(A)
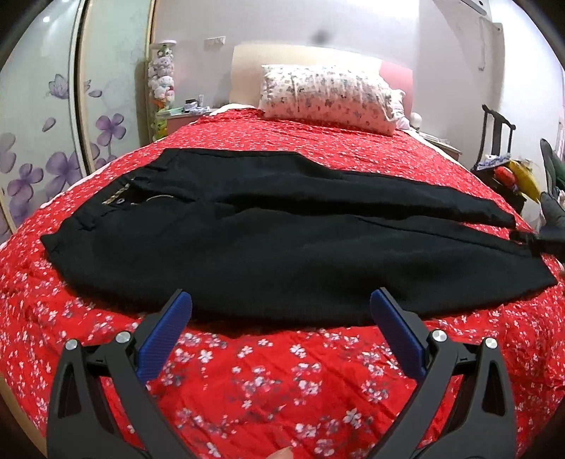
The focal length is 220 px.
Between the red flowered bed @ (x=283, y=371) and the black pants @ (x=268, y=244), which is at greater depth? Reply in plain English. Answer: Between the red flowered bed @ (x=283, y=371) and the black pants @ (x=268, y=244), the one lying at greater depth is the black pants.
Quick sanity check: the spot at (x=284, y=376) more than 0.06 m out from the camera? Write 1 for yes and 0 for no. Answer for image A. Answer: 1
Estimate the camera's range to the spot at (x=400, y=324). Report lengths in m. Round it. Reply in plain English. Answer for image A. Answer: Along the camera's viewing axis, the spot at (x=400, y=324) is 0.08 m out.
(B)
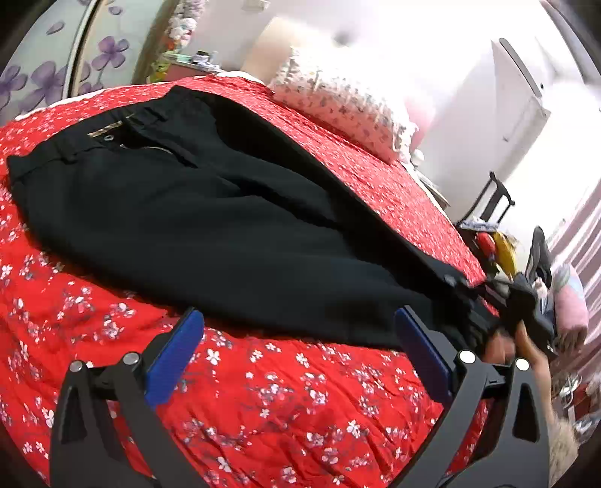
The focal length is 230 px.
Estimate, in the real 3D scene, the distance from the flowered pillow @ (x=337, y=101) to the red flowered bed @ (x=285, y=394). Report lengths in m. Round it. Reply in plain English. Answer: The straight-line distance between the flowered pillow @ (x=337, y=101) and the red flowered bed @ (x=285, y=394) is 1.15 m.
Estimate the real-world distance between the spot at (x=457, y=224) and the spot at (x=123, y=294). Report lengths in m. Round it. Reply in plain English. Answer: Measured in 3D, the distance from the spot at (x=457, y=224) to the spot at (x=123, y=294) is 2.10 m.
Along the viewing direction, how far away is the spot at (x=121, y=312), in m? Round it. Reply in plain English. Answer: From where the picture was taken, the spot at (x=121, y=312) is about 0.10 m away.
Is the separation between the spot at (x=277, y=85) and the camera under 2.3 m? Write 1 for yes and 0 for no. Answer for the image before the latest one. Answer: 1
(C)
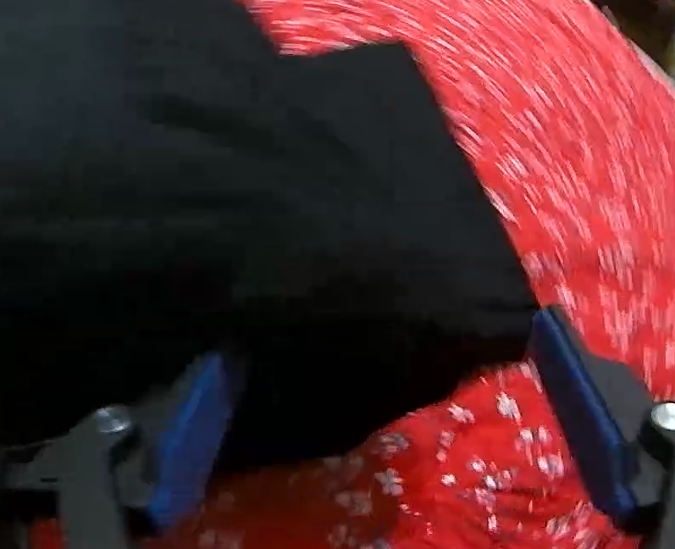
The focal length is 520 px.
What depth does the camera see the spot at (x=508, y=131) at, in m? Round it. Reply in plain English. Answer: The range from the camera to the spot at (x=508, y=131) is 0.38 m.
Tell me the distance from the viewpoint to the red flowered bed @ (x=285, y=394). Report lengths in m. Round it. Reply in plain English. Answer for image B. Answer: The distance between the lens and the red flowered bed @ (x=285, y=394) is 0.12 m.
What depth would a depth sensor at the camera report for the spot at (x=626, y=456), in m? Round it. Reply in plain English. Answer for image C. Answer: From where the picture was taken, the spot at (x=626, y=456) is about 0.07 m away.
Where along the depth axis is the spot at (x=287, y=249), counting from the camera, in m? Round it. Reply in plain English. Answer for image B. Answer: The distance from the camera to the spot at (x=287, y=249) comes out to 0.23 m.
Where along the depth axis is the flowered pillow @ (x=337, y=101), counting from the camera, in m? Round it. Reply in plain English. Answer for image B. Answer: The camera is separated from the flowered pillow @ (x=337, y=101) by 0.94 m.
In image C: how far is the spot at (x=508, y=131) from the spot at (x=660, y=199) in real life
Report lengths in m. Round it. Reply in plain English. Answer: The real-world distance between the spot at (x=660, y=199) and the spot at (x=508, y=131) is approximately 0.17 m.
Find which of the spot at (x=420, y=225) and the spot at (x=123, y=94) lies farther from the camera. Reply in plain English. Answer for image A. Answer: Between the spot at (x=420, y=225) and the spot at (x=123, y=94), the greater distance from the camera belongs to the spot at (x=123, y=94).
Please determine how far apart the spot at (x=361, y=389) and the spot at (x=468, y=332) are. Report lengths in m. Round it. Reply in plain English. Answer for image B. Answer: Measured in 3D, the distance from the spot at (x=361, y=389) to the spot at (x=468, y=332) is 0.22 m.
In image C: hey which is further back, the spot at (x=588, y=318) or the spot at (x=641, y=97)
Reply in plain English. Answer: From the camera's viewpoint, the farther of the spot at (x=588, y=318) and the spot at (x=641, y=97) is the spot at (x=641, y=97).
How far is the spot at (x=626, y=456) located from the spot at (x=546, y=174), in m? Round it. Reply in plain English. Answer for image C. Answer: Going straight from the spot at (x=626, y=456) to the spot at (x=546, y=174) covers 0.32 m.
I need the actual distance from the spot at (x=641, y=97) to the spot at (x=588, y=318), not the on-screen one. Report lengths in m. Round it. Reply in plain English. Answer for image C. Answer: The direct distance between the spot at (x=641, y=97) and the spot at (x=588, y=318) works out to 0.41 m.
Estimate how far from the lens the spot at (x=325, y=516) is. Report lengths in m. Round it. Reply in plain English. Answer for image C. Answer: The camera is separated from the spot at (x=325, y=516) by 0.18 m.
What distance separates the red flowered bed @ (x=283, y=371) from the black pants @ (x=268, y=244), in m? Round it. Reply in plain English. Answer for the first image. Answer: distance from the red flowered bed @ (x=283, y=371) to the black pants @ (x=268, y=244) is roughly 0.14 m
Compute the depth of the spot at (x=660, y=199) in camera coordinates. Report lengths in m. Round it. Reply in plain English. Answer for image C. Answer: The spot at (x=660, y=199) is at a depth of 0.40 m.
